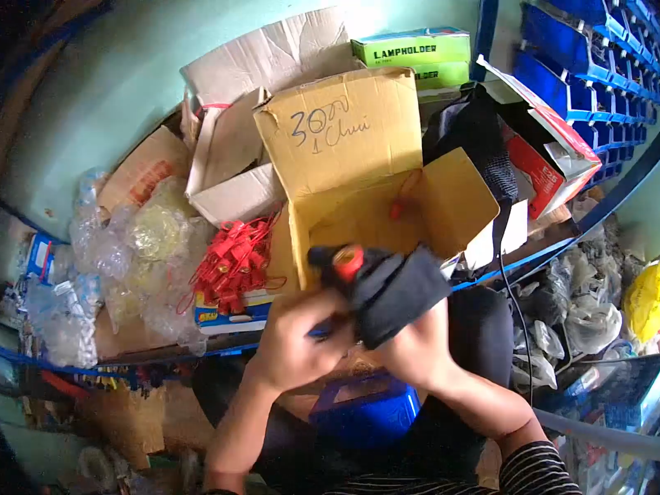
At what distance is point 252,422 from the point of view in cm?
22.7

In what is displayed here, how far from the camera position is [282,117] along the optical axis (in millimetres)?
258

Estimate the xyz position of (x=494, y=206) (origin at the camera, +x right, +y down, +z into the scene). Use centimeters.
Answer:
(17.9, -4.7, 23.4)

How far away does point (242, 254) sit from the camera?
33.4cm

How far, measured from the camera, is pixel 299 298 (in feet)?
0.646

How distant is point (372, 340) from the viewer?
0.163 meters

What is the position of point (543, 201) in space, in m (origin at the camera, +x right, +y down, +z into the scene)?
(0.353, -0.081, 0.306)

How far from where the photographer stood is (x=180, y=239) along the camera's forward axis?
378 mm

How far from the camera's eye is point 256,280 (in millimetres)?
336

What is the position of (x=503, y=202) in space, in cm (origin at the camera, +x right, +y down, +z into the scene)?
(21.3, -5.8, 25.7)

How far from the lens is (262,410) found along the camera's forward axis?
221 millimetres

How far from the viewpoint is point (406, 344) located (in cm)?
17.2
